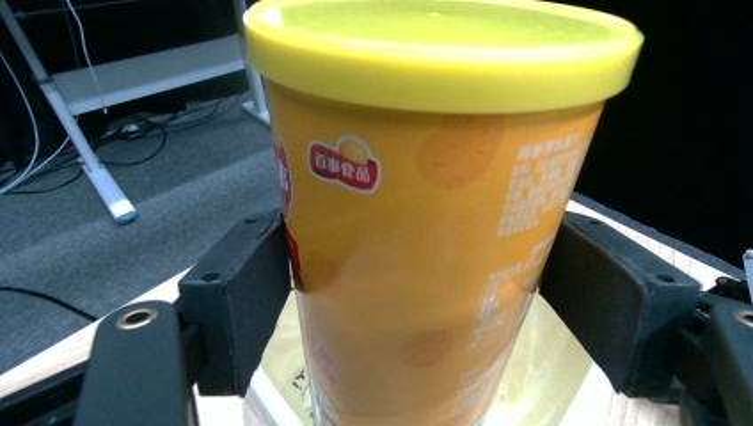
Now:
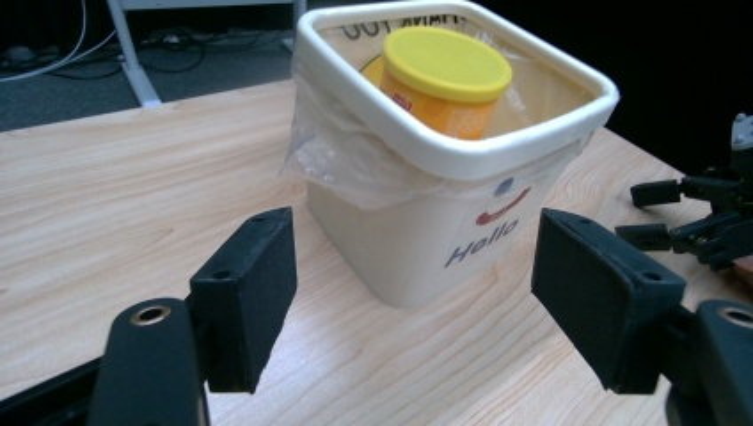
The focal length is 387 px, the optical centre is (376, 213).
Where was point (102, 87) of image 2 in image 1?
[65, 197]
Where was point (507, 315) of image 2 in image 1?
out of view
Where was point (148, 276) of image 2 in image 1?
out of view
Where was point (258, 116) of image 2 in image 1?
hidden
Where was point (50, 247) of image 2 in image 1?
out of view
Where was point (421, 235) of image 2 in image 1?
out of view
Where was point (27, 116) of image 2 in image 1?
out of view
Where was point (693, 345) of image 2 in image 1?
on the gripper
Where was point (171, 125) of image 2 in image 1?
hidden
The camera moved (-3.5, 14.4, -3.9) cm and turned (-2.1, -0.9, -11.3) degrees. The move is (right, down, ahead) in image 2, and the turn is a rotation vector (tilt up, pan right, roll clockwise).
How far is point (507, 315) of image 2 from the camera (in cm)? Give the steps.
Same point in image 1: out of view, so can't triangulate
Estimated depth: about 28.5 cm
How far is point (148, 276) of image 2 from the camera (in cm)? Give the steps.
Same point in image 1: out of view, so can't triangulate
Estimated depth: about 25.9 cm
